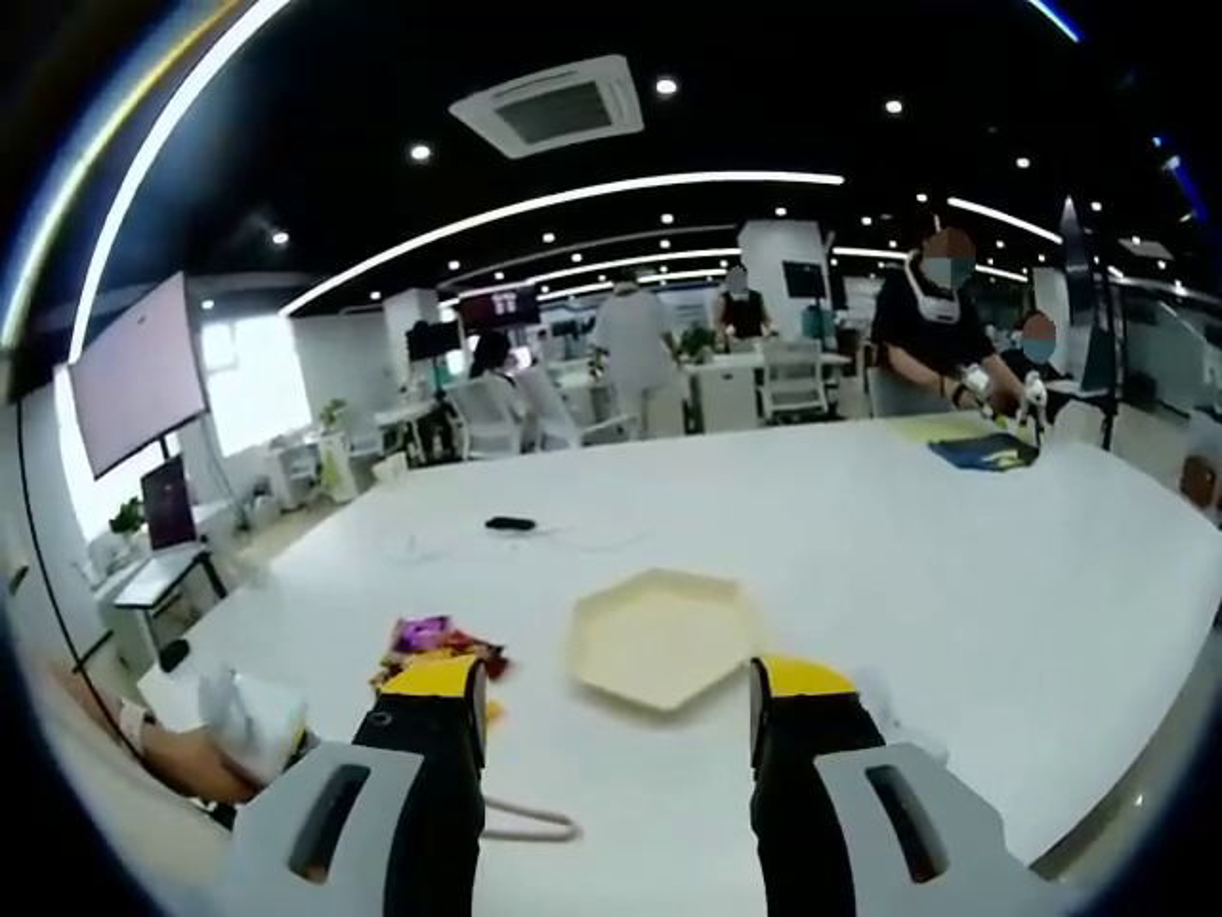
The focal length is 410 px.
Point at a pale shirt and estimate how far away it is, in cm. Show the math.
Location: (631, 325)
Edges: (619, 295), (647, 389)
Size in the image = sqrt((647 - 619)^2 + (389 - 295)^2) = 98 px
Physical size: about 60.0 cm
Depth = focal length * physical size / size in the image = 410 * 60.0 / 98 = 251.0 cm
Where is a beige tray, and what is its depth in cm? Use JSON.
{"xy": [655, 639], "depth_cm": 42.5}
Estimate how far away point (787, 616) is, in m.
0.420
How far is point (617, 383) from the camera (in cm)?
243.3
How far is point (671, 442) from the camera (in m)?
1.152
